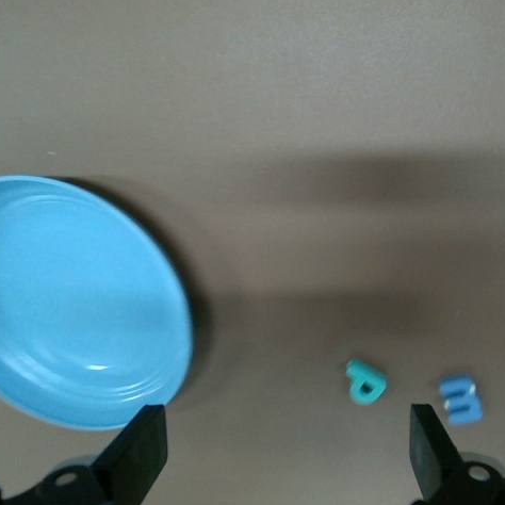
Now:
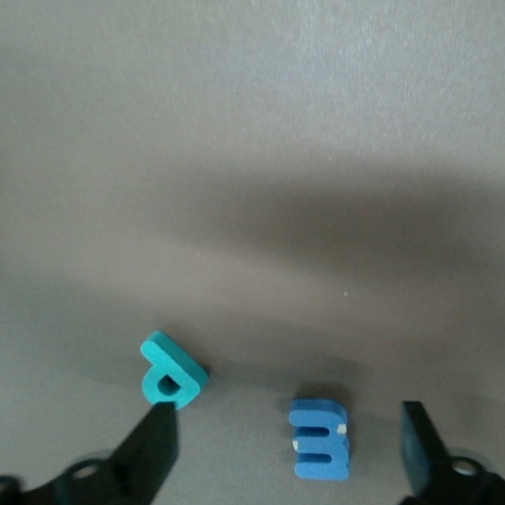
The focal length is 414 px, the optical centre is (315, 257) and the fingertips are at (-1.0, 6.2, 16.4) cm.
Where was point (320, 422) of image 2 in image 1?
[458, 387]
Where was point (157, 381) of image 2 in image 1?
[358, 389]
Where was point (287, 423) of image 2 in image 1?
[438, 394]
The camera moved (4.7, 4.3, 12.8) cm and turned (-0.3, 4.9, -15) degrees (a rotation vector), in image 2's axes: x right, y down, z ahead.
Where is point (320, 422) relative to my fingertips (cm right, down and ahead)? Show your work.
In image 1: (458, 387)
Lens distortion: small
With the camera's turn undone = (458, 387) rotated by (0.3, -4.9, 15) degrees = (383, 409)
Disparity in x = 383 - 320 = 63 px
Pixels from centre = 383 - 315 = 68 px
Depth = (focal length · move right - pixels from centre · move ahead) / disparity = (414 · 4.7 - 68 · 12.8) / 63 = (1945.8 - 870.4) / 63 = 1075.4 / 63 = 17.1 cm
Right of the camera = (x - centre x) · depth / focal length = (320 - 315) · 17.1 / 414 = 0.2 cm
Down from the camera = (y - centre y) · depth / focal length = (422 - 257) · 17.1 / 414 = 6.8 cm
Offset = (right, down, depth) - fingertips = (0.2, 6.8, 17.1) - (-1.0, 6.2, 16.4) = (1.2, 0.6, 0.7) cm
Between the fingers? maybe
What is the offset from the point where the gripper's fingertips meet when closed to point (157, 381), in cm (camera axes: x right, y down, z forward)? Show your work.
In image 1: (358, 389)
Lens distortion: small
With the camera's turn undone = (358, 389) rotated by (0.3, -4.9, 15) degrees = (288, 388)
Disparity in x = 288 - 157 = 131 px
Pixels from centre = 288 - 315 = -27 px
Depth = (focal length · move right - pixels from centre · move ahead) / disparity = (414 · 4.7 - (-27) · 12.8) / 131 = (1945.8 - (-345.6)) / 131 = 2291.4 / 131 = 17.5 cm
Right of the camera = (x - centre x) · depth / focal length = (157 - 315) · 17.5 / 414 = -6.7 cm
Down from the camera = (y - centre y) · depth / focal length = (381 - 257) · 17.5 / 414 = 5.2 cm
Offset = (right, down, depth) - fingertips = (-6.7, 5.2, 17.5) - (-1.0, 6.2, 16.4) = (-5.7, -1.0, 1.1) cm
Between the fingers? no
